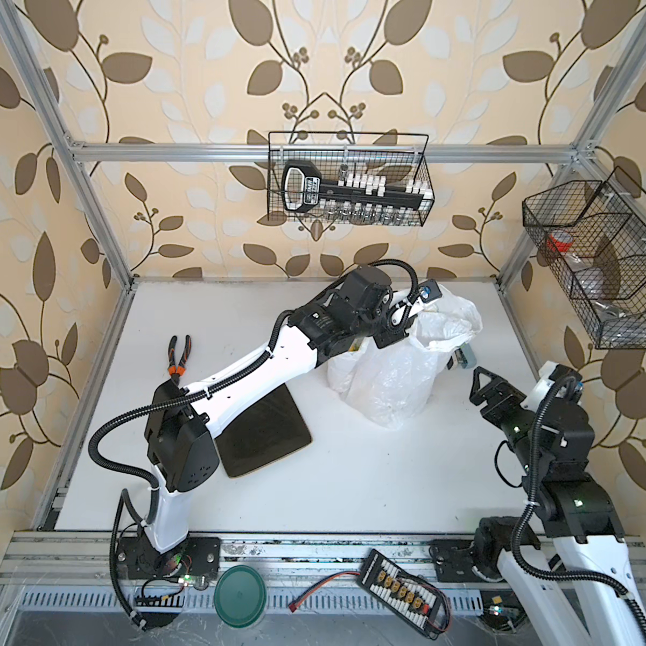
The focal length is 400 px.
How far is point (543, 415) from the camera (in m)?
0.513
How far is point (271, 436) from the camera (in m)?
0.907
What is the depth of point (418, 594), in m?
0.707
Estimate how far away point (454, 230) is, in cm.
112.4
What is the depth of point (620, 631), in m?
0.430
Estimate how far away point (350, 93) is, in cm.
85.4
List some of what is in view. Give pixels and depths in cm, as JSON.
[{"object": "side black wire basket", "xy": [633, 282], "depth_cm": 74.8}, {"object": "red capped clear bottle", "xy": [560, 240], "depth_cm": 89.5}, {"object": "rear black wire basket", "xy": [386, 188], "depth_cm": 83.1}, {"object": "green round lid", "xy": [240, 591], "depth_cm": 63.1}, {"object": "aluminium frame post", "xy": [21, 43], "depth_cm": 76.8}, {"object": "black tool in basket", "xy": [303, 190], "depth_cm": 86.6}]
